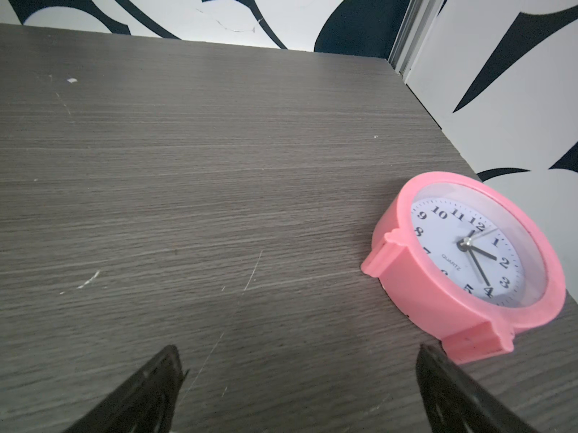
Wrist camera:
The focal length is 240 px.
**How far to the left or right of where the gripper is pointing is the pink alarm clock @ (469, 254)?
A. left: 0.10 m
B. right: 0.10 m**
B

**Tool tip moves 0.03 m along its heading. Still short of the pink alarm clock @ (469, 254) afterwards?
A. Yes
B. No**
A

